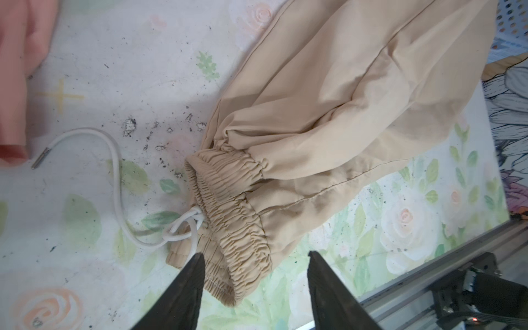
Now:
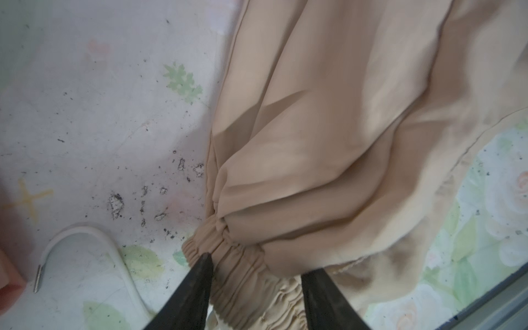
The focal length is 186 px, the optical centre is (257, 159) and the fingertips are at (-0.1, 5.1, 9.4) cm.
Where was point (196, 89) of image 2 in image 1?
[215, 74]
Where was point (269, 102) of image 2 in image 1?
[265, 94]
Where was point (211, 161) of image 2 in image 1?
[214, 119]
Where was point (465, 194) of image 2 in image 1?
[370, 210]
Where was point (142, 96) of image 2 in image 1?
[177, 63]
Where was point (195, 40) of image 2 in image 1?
[224, 46]
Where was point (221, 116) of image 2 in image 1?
[230, 94]
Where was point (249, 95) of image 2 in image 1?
[252, 87]
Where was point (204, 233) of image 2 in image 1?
[205, 150]
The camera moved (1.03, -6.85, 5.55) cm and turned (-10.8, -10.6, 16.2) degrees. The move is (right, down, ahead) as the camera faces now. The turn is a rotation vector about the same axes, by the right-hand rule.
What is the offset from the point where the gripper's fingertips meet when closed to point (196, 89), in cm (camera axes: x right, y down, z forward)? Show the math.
Match in image 1: (215, 74)
Lens distortion: small, but non-square pixels can throw off triangulation
Depth by eye ≈ 15.4 cm
Right of the camera ≈ -5.1 cm
Down from the camera ≈ -5.4 cm
Offset = (right, down, depth) - fingertips = (-5.1, -5.4, 15.4) - (-0.1, 5.1, 9.4) = (-5.0, -10.5, 6.0) cm
Between the fingers? no
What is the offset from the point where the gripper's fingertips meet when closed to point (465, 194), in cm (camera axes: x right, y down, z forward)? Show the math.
Match in image 1: (370, 210)
Lens distortion: small
Corrected for the turn = (370, 210) rotated by (10.8, 10.6, -16.2) degrees = (427, 136)
Shift in y = 136 - 194 = -58 px
Pixels from centre = 136 - 159 = -23 px
Depth = (focal length · move down - pixels from centre · move ahead) / shift = (186 · (-6.85) - (-23) · 5.55) / (-58) = (-1274.1 - (-127.65)) / (-58) = -1146.45 / (-58) = 19.8 cm
Right of the camera ≈ 22.2 cm
Down from the camera ≈ 3.5 cm
Offset = (right, down, depth) - fingertips = (22.2, 3.5, 19.8) - (-0.1, 5.1, 9.4) = (22.3, -1.6, 10.4) cm
Between the fingers? no
